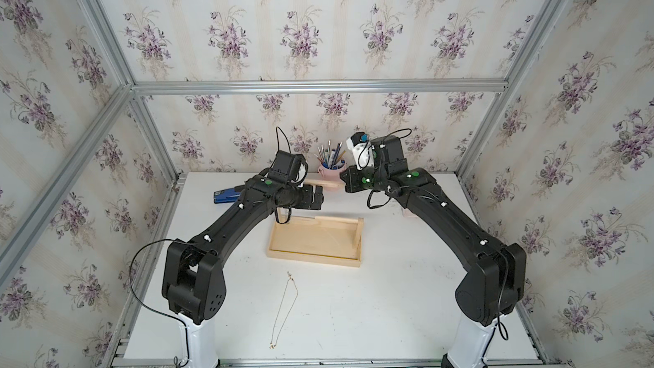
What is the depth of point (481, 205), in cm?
117.1
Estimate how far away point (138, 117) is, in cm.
101.0
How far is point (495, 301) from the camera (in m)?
0.50
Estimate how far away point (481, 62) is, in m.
0.94
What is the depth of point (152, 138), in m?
1.09
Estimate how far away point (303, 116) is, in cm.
108.1
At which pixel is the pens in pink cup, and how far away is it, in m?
(329, 157), 1.138 m
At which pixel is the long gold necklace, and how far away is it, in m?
(277, 316), 0.867 m
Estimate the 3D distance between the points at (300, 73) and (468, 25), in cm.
50.2
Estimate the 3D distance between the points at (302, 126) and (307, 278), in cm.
54.6
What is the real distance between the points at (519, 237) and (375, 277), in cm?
47.7
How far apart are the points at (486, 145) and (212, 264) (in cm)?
108.0
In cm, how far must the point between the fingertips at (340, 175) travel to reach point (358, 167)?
11.5
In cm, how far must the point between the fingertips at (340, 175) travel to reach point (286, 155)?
22.0
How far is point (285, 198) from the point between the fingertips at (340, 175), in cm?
25.0
